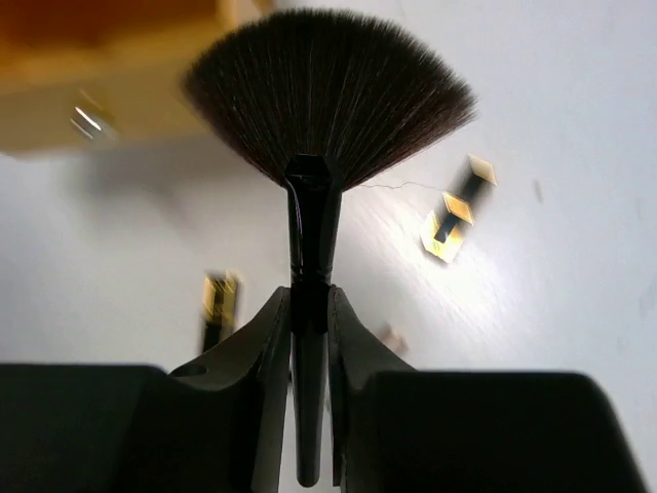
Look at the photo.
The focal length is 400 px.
Point <522, 471> is how far from the camera in mm? No need to be exact. Digits only. 29
Of point <476, 158> and point <56, 102>, which lies nearer to the camera? point <56, 102>
Camera-to-point <477, 138> range in mm? No need to be exact. Digits only. 335
From the camera, how far is point <497, 346> in mm? No need to be exact. Digits only. 306
Tell me the distance between the camera and point <265, 166>. Use mm. No need to be exact. Digits only. 117
please estimate depth for point <66, 267>
Use mm. No need to be exact. Digits only. 395
What's the distance between point <522, 471> and point <497, 346> in mm? No need to be exact. Digits only. 304
